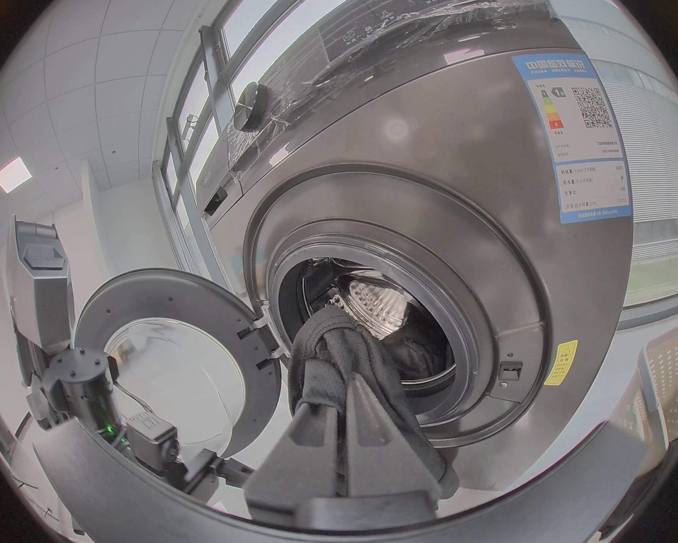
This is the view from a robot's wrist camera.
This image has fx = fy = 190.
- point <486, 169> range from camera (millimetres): 94
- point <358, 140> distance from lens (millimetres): 132
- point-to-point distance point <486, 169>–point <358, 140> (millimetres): 95
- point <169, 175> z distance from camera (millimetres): 2233
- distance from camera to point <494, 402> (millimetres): 153
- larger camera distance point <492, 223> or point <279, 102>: point <279, 102>
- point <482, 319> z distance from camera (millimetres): 142
